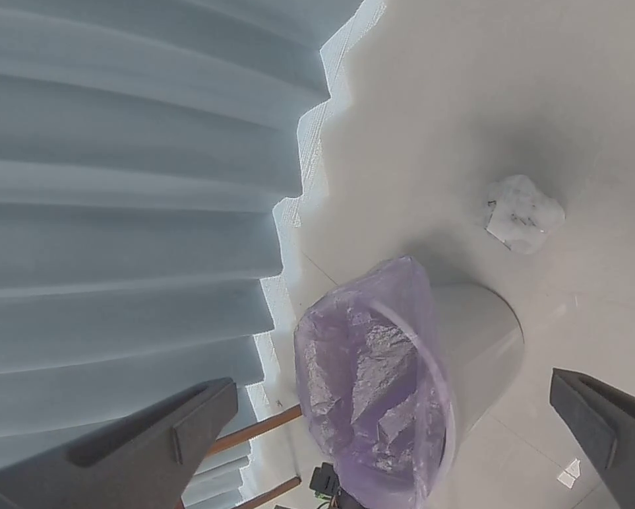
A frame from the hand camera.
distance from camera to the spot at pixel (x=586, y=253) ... 34 cm
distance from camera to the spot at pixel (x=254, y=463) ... 119 cm
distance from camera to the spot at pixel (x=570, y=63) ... 32 cm
